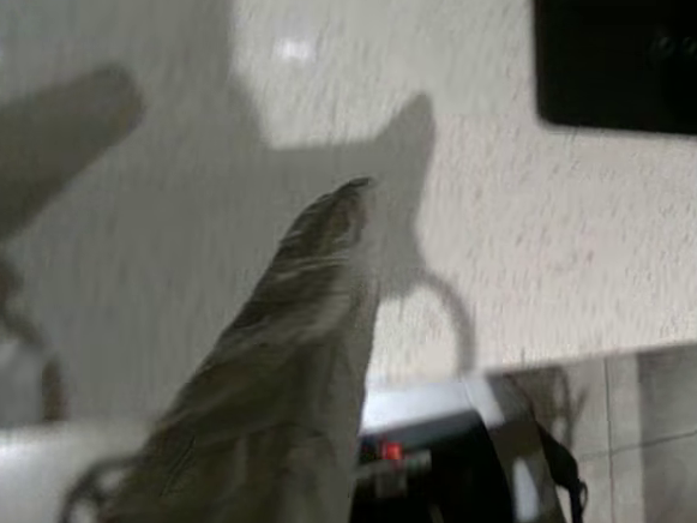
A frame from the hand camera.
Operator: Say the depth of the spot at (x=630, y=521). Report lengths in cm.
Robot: 132.0 cm.
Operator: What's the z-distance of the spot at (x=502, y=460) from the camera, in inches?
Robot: 38.4 in.
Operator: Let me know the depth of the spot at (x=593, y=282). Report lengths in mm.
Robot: 329 mm.
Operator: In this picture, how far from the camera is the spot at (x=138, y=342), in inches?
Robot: 10.2 in.
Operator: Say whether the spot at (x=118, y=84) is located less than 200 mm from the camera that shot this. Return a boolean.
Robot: False
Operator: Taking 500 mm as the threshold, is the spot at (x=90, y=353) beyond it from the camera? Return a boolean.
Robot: False
